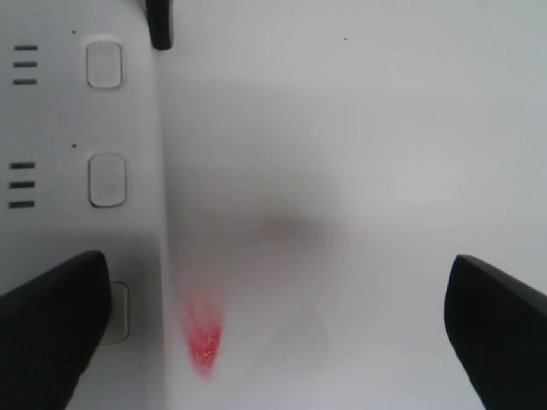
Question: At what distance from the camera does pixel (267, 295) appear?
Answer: Approximately 6.8 inches

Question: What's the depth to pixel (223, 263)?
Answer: Approximately 6.8 inches

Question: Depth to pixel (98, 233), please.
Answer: Approximately 5.5 inches

